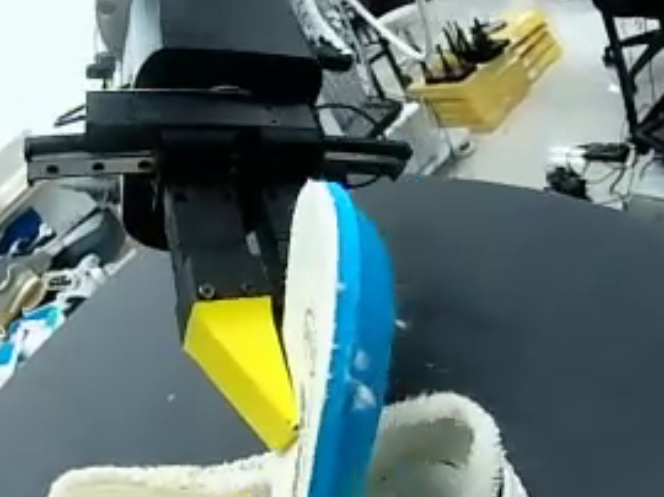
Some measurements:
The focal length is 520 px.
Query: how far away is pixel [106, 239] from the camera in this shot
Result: about 152.7 centimeters
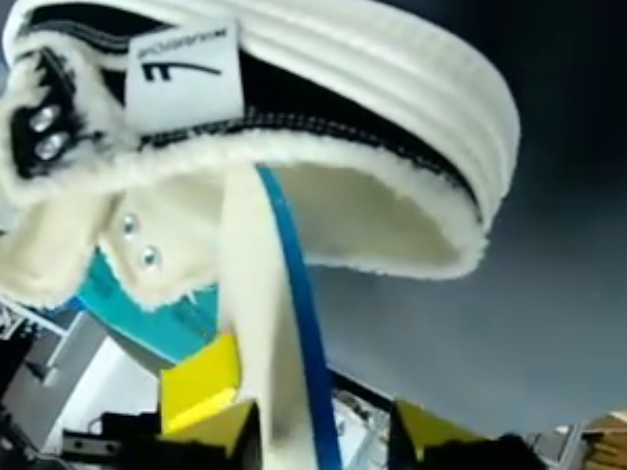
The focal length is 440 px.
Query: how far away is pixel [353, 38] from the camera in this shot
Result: about 11.3 centimeters
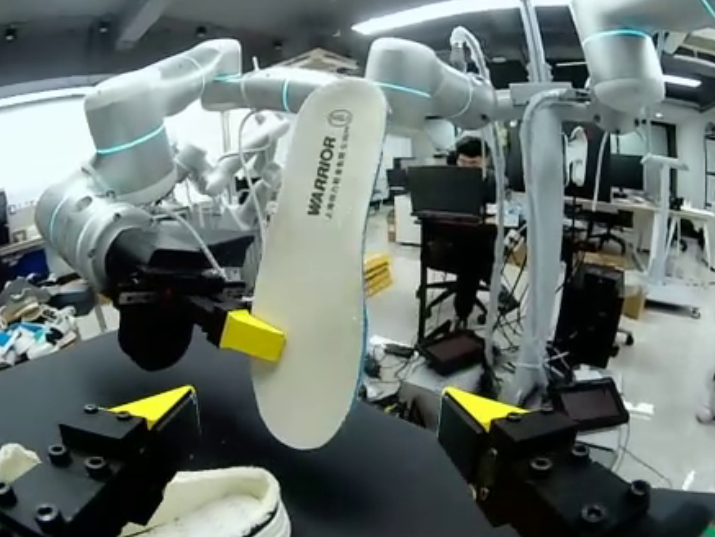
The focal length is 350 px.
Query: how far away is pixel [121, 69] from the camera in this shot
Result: about 316.0 centimeters
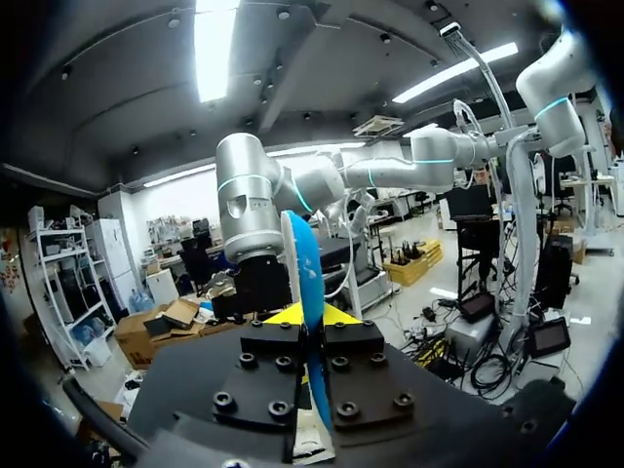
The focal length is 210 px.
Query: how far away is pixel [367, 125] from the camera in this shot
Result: about 464.1 centimeters
